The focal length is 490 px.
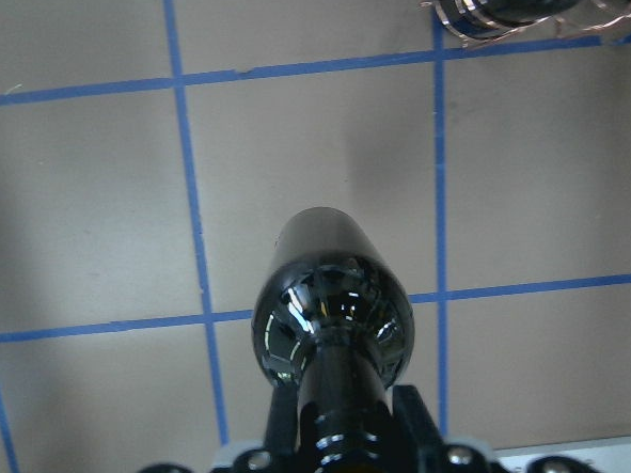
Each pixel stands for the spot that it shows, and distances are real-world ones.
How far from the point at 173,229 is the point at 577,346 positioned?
0.448 m

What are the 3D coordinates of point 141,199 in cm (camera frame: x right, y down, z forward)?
(-17.2, -3.7, 48.7)

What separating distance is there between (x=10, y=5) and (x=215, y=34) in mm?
187

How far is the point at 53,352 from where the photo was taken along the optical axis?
1.718ft

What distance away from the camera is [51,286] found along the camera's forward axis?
1.660 ft

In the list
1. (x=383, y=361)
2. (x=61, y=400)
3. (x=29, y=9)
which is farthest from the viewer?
(x=61, y=400)

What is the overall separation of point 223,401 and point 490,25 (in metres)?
0.446

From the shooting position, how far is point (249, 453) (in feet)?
0.372

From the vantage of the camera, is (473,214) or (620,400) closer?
(473,214)

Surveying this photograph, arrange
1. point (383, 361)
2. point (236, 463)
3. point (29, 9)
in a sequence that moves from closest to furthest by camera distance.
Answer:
point (236, 463) < point (383, 361) < point (29, 9)

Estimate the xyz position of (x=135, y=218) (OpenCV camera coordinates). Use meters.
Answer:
(-0.180, -0.018, 0.492)

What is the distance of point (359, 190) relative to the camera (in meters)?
0.492

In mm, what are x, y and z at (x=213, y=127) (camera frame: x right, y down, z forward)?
(-99, -105, 473)

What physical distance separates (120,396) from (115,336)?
71mm

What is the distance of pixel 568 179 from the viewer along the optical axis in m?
0.495

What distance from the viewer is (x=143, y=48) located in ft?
1.489

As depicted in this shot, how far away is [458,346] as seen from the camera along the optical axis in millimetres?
535

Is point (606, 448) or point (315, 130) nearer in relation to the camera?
point (315, 130)

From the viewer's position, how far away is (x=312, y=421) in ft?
0.440

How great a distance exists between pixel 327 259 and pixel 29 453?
0.525m

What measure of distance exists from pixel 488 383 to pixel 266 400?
9.66 inches

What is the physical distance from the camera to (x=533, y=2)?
30.2 cm

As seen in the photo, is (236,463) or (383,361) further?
(383,361)
